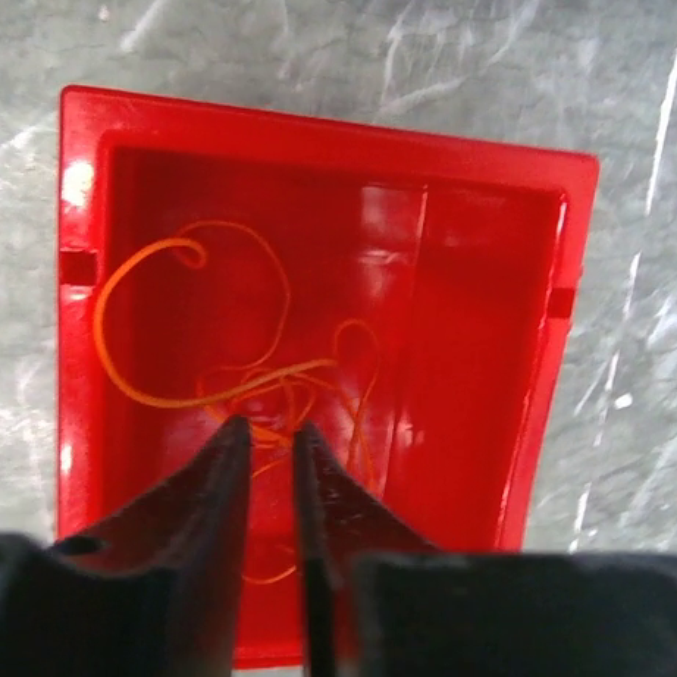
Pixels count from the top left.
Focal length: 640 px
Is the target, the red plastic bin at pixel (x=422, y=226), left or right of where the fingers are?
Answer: Right.
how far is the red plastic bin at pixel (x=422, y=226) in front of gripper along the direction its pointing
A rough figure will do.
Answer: 9 cm.
